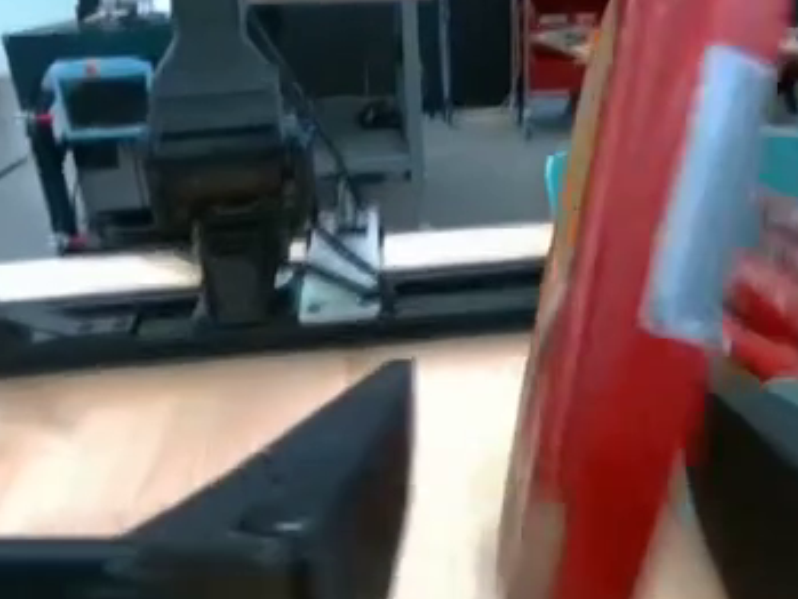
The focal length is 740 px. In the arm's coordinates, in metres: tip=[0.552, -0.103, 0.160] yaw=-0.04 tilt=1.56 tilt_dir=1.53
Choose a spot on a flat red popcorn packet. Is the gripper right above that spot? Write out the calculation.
Flat red popcorn packet: pixel (652, 188)
Spot straight below the gripper: below the picture
Offset right in the picture ~ 0.008 m
Offset up in the picture ~ -0.027 m (as if seen from straight overhead; perspective puts the point's pixel above the landing spot)
Picture right, in the arm's axes = (cos(yaw), sin(yaw)) = (cos(-0.04), sin(-0.04)) = (0.999, -0.040)
Picture up, in the arm's axes = (-sin(yaw), cos(yaw)) = (0.040, 0.999)
Move = offset right * picture right + offset up * picture up = 0.008 * (0.999, -0.040) + (-0.027) * (0.040, 0.999) = (0.007, -0.027) m
New position = tip + move = (0.552, -0.103) + (0.007, -0.027) = (0.559, -0.130) m
Distance to move = sqrt(0.007**2 + (-0.027)**2) = 0.028 m
Lined up (within 0.02 m)? 0.028 >= 0.02, so no
